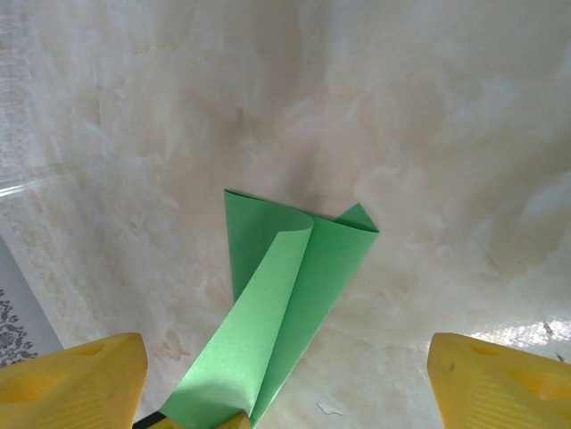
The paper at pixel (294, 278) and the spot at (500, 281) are 8.0 centimetres apart.
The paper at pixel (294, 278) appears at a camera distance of 15.7 centimetres.
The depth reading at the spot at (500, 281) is 10.7 centimetres.
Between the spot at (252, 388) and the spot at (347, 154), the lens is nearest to the spot at (347, 154).
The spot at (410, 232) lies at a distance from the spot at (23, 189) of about 50.7 centimetres.
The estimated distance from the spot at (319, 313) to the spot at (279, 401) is 9.0 centimetres.
